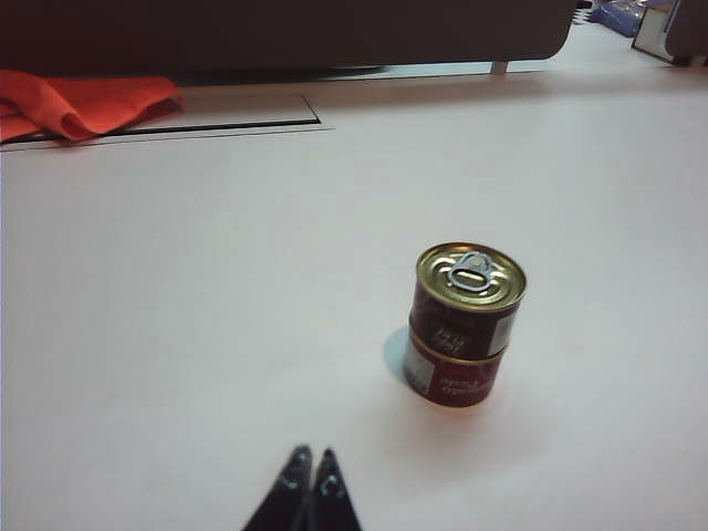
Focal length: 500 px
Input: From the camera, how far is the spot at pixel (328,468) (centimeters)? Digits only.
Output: 24.3
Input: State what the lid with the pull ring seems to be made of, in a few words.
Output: shiny metal
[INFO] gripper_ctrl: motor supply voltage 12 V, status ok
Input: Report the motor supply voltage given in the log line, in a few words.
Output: 12 V
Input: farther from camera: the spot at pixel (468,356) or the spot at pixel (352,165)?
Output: spot at pixel (352,165)
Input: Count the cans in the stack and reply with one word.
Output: two
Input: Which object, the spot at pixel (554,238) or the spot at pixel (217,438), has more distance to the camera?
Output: spot at pixel (554,238)
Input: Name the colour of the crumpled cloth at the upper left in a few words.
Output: bright orange-red
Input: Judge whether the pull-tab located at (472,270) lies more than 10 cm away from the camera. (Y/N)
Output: Y
